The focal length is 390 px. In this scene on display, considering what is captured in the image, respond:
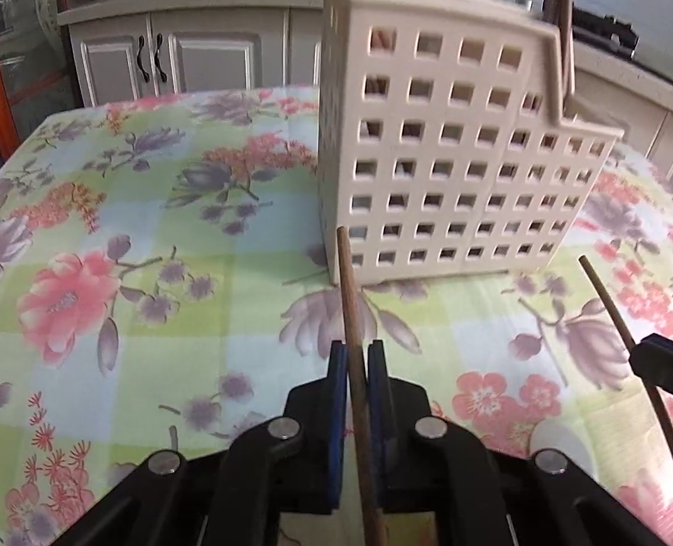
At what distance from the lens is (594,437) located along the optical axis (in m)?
0.152

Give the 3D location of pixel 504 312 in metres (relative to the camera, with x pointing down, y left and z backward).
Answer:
(0.023, -0.095, -0.206)

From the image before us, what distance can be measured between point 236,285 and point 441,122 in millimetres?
136

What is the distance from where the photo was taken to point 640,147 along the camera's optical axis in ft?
1.763

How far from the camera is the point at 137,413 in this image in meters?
0.155

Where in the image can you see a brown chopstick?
(347, 285)

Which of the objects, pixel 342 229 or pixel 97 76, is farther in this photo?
pixel 97 76

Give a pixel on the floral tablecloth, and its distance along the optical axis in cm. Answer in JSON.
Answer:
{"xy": [109, 254], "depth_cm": 21.9}

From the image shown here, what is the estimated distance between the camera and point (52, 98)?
3.247ft

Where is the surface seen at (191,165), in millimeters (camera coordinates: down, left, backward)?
(-86, 118, -290)

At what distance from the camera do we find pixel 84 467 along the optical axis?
0.132m

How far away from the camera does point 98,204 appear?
0.832ft

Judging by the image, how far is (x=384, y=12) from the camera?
0.346ft

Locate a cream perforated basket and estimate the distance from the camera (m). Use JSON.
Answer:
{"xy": [454, 147], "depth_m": 0.150}

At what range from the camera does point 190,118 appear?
350 mm

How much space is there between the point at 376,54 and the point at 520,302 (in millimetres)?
164

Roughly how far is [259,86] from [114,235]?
25.56 inches

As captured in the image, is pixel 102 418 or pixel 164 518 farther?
pixel 102 418

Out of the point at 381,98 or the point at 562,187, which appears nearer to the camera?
the point at 381,98

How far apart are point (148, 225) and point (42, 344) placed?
0.355 feet
